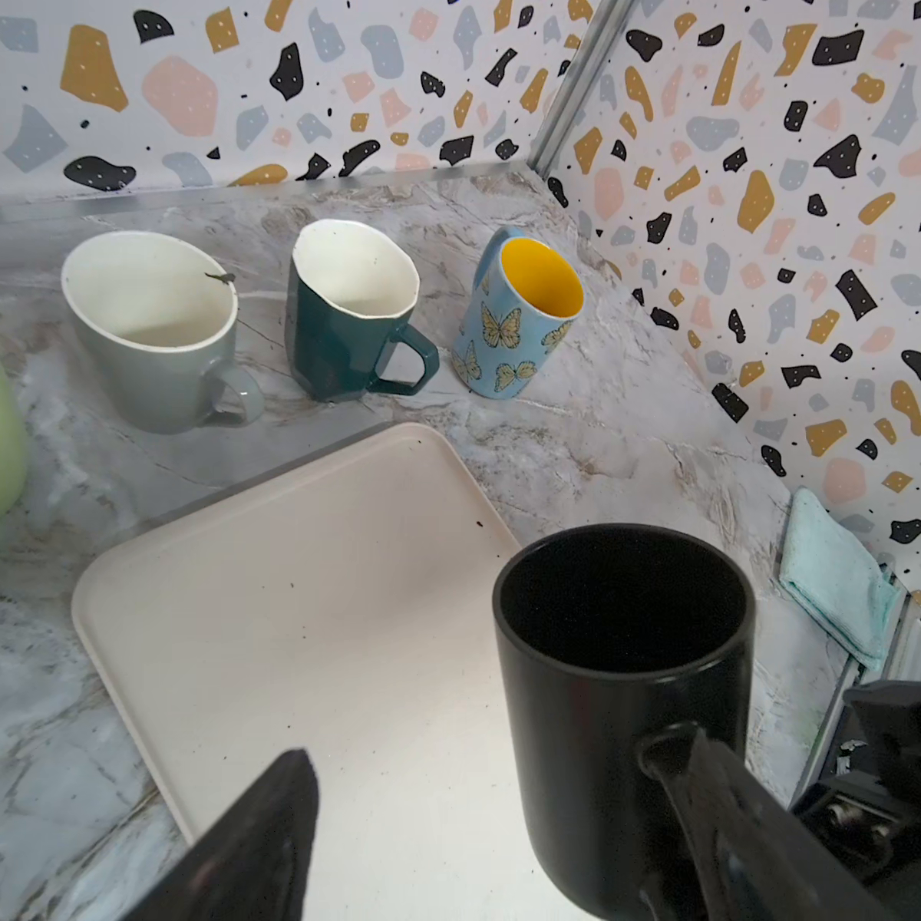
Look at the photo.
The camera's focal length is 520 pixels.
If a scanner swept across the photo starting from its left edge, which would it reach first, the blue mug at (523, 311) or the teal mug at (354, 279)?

The teal mug.

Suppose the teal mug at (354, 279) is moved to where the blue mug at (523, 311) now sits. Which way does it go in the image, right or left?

Right.

